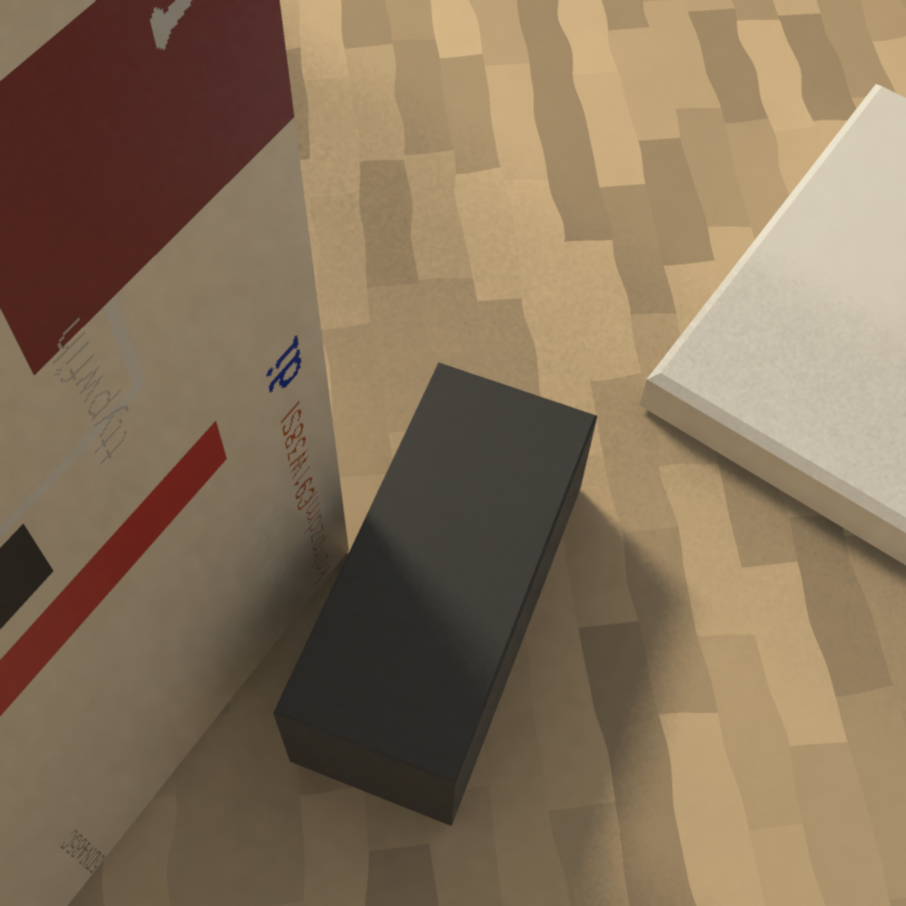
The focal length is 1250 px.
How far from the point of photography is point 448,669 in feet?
0.73

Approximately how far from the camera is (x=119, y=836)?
0.24 m

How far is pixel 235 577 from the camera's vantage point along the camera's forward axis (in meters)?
0.22

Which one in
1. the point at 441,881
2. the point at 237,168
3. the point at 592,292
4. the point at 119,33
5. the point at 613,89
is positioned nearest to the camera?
the point at 119,33

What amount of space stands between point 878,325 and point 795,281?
2.1 centimetres

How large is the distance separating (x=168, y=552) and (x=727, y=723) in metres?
0.12

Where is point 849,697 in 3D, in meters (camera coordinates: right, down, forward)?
(0.081, 0.050, 0.257)

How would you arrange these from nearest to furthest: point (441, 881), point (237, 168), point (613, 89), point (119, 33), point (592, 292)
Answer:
point (119, 33), point (237, 168), point (441, 881), point (592, 292), point (613, 89)

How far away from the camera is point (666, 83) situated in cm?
34.0

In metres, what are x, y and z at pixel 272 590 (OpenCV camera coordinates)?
(-0.035, 0.026, 0.241)

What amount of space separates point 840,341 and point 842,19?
123 millimetres

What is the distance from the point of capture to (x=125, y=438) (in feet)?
0.53

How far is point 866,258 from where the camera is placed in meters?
0.29

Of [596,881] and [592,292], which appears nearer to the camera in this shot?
[596,881]

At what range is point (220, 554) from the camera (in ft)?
0.69

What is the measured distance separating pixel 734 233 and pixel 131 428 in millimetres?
197

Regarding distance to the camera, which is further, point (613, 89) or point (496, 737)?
point (613, 89)

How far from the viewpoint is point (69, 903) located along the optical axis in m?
0.23

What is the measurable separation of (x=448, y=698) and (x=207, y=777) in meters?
0.06

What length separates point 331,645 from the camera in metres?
0.23

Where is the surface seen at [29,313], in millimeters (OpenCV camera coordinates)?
(-44, -15, 131)

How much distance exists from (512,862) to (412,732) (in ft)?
0.13

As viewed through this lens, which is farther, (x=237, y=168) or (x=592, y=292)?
(x=592, y=292)
